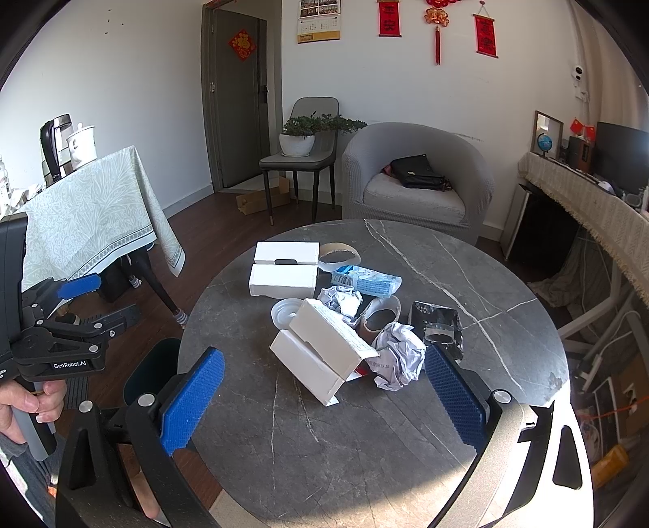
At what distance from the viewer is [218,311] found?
0.902 ft

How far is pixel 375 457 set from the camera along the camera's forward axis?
14.9cm

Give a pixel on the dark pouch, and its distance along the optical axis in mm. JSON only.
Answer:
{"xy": [438, 325], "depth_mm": 224}

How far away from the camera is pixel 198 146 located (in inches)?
74.82

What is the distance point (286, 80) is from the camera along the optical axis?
1.41 meters

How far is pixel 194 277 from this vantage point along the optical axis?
46.03 inches

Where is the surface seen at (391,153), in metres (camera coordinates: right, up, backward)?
(0.399, 0.708, -1.313)

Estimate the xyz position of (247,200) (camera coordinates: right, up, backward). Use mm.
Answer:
(-606, 578, -1854)

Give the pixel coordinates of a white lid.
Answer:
[284, 312]

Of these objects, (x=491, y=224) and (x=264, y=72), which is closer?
(x=491, y=224)

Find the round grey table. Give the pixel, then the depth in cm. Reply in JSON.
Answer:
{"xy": [405, 426], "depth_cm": 16.9}

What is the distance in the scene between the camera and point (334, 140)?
1.44 m

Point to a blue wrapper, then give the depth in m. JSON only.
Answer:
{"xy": [364, 280], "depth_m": 0.265}

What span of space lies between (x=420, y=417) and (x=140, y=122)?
2.25m

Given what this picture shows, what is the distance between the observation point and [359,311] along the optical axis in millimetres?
258

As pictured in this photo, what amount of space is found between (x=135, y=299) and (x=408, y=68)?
206.6cm

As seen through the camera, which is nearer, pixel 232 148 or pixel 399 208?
pixel 399 208

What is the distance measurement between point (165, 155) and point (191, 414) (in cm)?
226.1

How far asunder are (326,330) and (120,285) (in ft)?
4.53

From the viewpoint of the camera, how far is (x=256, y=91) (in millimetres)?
2152

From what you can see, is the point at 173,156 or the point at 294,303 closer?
the point at 294,303
